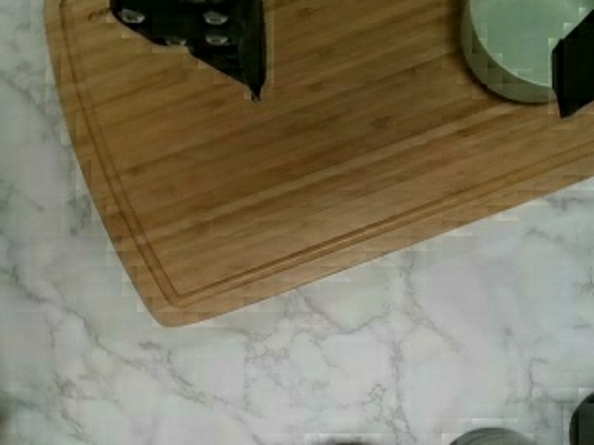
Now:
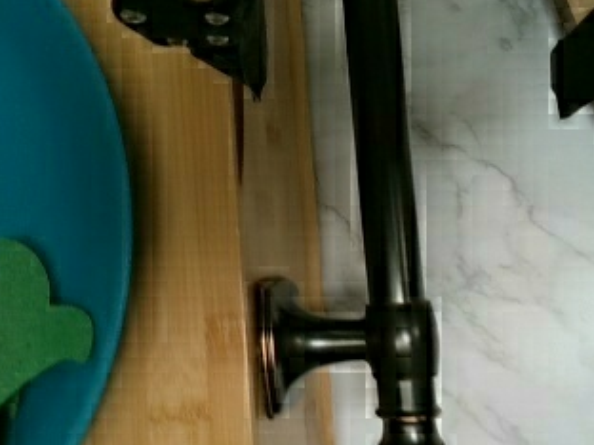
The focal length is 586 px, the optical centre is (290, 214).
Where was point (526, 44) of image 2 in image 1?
[86, 228]
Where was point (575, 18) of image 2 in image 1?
[103, 217]
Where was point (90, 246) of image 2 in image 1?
out of view
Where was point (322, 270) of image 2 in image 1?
out of view
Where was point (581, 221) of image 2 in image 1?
[127, 341]
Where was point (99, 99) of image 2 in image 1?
out of view
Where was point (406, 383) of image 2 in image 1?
out of view
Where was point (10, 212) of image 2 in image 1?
out of view
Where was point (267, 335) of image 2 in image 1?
out of view
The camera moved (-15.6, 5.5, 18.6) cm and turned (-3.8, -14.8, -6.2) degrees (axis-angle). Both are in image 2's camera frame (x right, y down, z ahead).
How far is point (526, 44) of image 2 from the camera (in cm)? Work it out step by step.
Match in image 1: (86, 228)
Lens distortion: small
Without the rotation = (86, 228) rotated by (3.8, 14.8, 6.2) degrees = (246, 176)
Parallax in x = 246 - 526 = -280 px
Pixels from centre = 246 - 290 = -44 px
Depth = (focal length × move right - pixels from centre × move ahead) / parallax = (586 × (-15.6) - (-44) × 18.6) / (-280) = (-9141.6 - (-818.4)) / (-280) = -8323.2 / (-280) = 29.7 cm
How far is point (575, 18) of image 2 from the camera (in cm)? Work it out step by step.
Match in image 1: (103, 217)
Lens distortion: small
Without the rotation = (103, 217) rotated by (3.8, 14.8, 6.2) degrees = (263, 167)
Parallax in x = 263 - 575 = -312 px
Pixels from centre = 263 - 290 = -27 px
Depth = (focal length × move right - pixels from centre × move ahead) / parallax = (586 × (-15.6) - (-27) × 18.6) / (-312) = (-9141.6 - (-502.2)) / (-312) = -8639.4 / (-312) = 27.7 cm
